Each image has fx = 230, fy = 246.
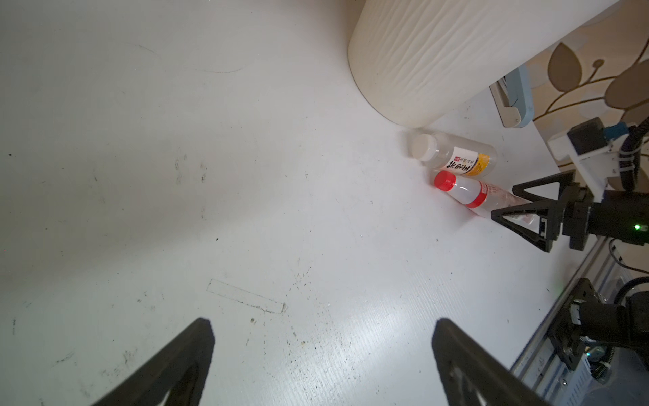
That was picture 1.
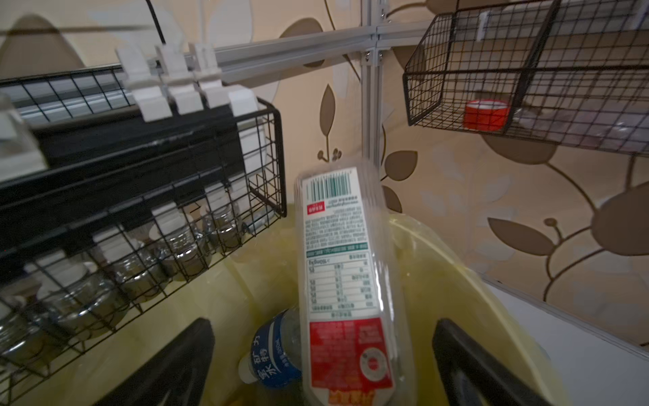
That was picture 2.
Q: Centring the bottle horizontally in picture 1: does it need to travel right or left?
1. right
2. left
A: 2
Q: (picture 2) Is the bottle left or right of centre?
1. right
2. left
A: 2
